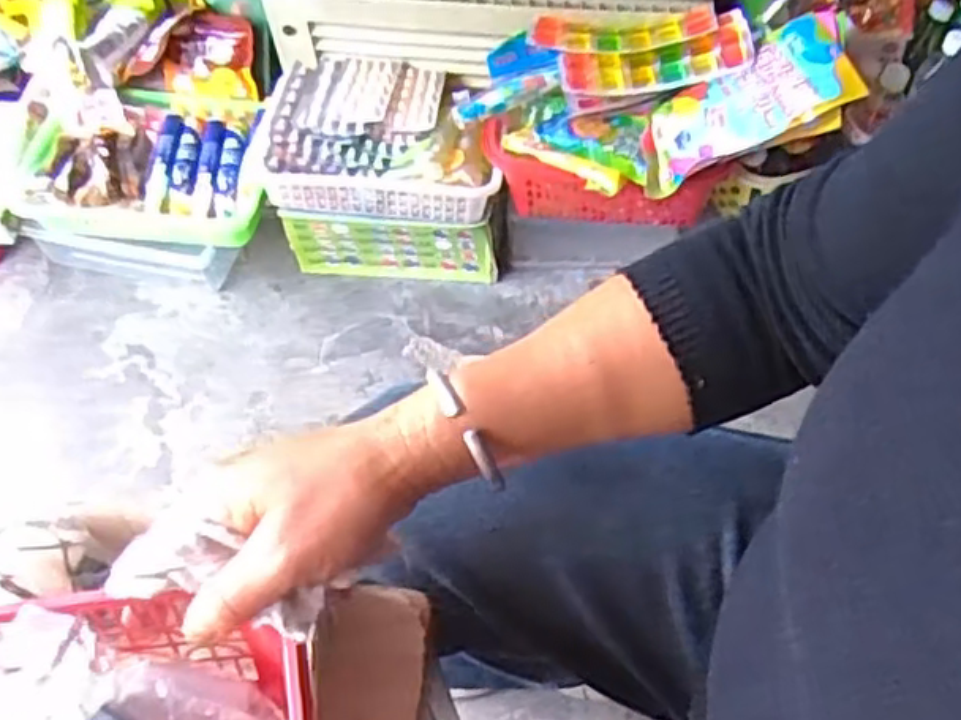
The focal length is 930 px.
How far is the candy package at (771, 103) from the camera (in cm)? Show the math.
Endpoints: (648, 156), (844, 48)
Real size ≈ 23.6 cm
Size in pixels = √((844 - 648)² + (156 - 48)²) = 224 px
Depth = focal length · real size / size in pixels = 930 · 23.6 / 224 = 98.0 cm
